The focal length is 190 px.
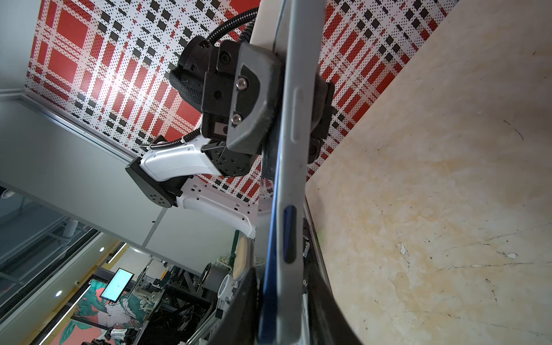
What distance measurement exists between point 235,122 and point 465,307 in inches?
12.25

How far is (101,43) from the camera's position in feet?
1.927

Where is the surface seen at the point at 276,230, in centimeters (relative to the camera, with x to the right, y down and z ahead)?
(-0.1, 2.1, 7.1)

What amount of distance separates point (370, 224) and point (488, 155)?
0.665 feet

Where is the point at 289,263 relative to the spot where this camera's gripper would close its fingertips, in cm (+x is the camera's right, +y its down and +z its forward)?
(0.5, -1.9, -2.5)

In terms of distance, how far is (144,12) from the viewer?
22.11 inches

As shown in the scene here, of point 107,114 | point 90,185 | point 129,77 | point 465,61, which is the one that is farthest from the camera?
point 90,185

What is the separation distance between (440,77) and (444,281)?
40.8cm

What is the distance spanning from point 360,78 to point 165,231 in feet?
3.300

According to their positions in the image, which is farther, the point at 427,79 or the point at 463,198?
the point at 427,79

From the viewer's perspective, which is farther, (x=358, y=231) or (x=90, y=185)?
(x=90, y=185)

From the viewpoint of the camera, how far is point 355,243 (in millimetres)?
393

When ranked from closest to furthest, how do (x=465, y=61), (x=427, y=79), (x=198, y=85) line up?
(x=198, y=85) < (x=465, y=61) < (x=427, y=79)

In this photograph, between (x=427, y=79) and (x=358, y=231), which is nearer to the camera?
(x=358, y=231)

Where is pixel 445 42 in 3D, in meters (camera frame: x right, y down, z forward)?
(0.416, -0.296, 0.485)

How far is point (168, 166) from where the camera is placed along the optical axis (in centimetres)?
35.2

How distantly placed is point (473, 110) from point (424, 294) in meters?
0.298

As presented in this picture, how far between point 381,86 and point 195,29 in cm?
62.2

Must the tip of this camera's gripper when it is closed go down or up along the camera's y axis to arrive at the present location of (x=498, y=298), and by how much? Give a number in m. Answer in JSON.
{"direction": "down", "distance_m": 0.077}

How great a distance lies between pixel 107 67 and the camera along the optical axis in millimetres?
613

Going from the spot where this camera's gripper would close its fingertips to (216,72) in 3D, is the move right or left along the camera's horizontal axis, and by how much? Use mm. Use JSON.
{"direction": "left", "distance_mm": 46}

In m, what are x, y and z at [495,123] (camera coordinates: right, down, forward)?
(0.326, -0.064, 0.292)

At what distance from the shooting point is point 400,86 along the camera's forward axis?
1.808 feet

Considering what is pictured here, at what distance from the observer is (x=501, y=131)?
28.0 centimetres

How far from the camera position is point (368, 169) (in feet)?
1.570

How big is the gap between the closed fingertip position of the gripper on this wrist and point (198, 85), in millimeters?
193

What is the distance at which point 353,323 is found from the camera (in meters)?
0.313
